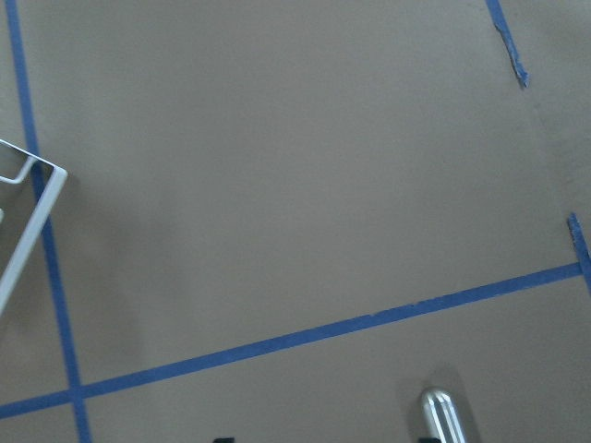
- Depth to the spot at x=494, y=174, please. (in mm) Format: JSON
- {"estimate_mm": 330}
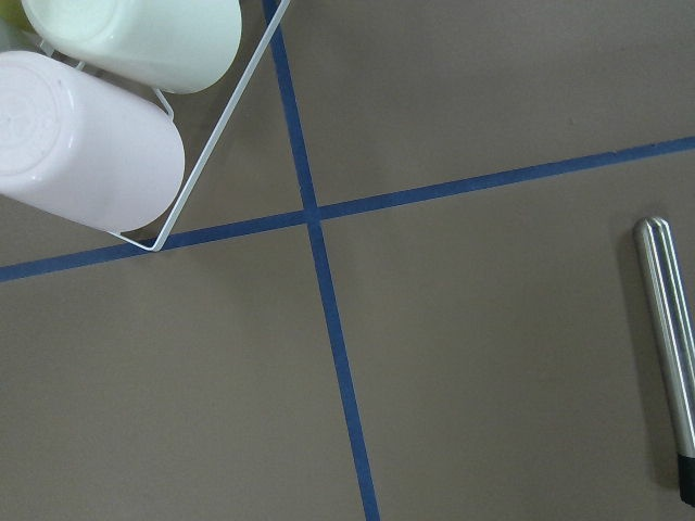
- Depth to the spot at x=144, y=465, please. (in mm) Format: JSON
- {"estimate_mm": 349}
